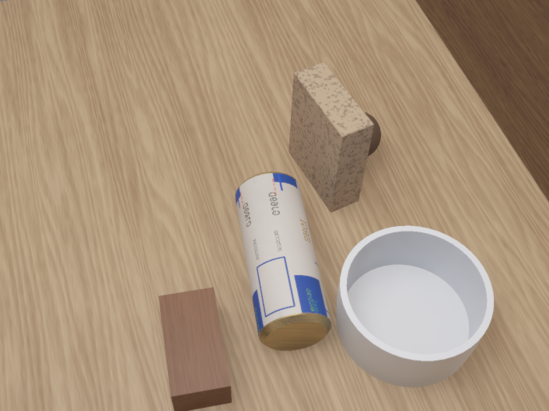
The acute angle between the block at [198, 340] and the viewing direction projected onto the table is 13°.
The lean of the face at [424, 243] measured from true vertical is 1°.
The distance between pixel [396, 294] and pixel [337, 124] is 6 in.
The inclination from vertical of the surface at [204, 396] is 0°.
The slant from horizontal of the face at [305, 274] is 29°.
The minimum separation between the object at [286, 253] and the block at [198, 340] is 1 in.
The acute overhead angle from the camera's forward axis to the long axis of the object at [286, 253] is 12°.
